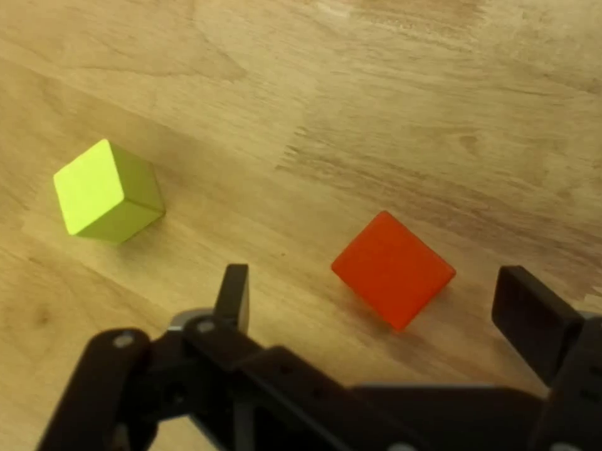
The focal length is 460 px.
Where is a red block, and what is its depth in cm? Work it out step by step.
Position in the image: (394, 271)
Endpoints: (357, 235), (427, 303)
Apparent size = sqrt((427 - 357)^2 + (303 - 235)^2) = 98 px
True size: about 3.2 cm
Distance = focal length * true size / apparent size = 460 * 3.2 / 98 = 15.0 cm
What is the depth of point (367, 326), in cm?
18.7
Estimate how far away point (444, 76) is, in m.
0.193
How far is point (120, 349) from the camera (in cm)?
10.3
